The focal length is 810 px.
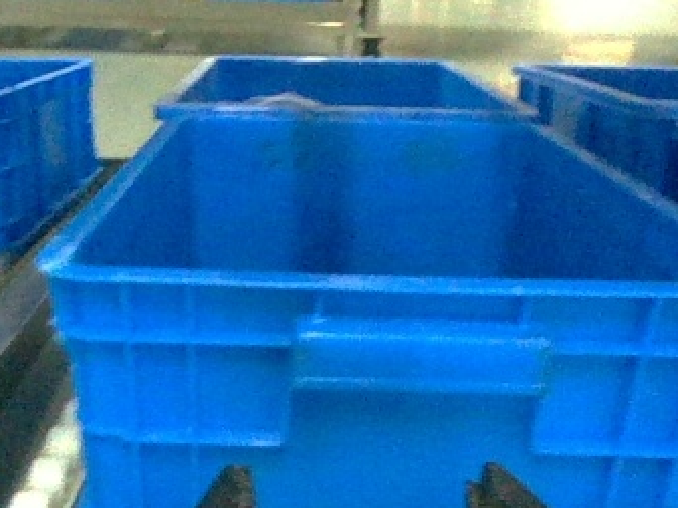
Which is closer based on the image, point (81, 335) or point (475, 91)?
point (81, 335)

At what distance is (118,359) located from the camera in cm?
33.2

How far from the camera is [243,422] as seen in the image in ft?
1.130

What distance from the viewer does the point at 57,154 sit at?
3.196ft

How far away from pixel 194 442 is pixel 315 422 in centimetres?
5.4

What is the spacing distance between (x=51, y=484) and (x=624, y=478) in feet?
1.063

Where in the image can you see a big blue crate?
(416,297)

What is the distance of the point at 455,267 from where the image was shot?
77.4 centimetres

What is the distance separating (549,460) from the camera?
35.8cm

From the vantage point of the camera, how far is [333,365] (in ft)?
1.046

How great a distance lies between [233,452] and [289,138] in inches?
16.72

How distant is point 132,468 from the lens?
34.9 centimetres

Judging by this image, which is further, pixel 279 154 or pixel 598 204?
pixel 279 154

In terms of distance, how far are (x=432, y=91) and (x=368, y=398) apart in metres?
0.867

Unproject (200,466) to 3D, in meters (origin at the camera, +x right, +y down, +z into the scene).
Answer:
(-0.062, 0.096, 0.352)

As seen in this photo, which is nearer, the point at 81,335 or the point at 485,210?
the point at 81,335

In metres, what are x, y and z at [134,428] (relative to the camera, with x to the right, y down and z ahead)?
(-0.090, 0.077, 0.342)

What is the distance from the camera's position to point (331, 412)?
342 millimetres
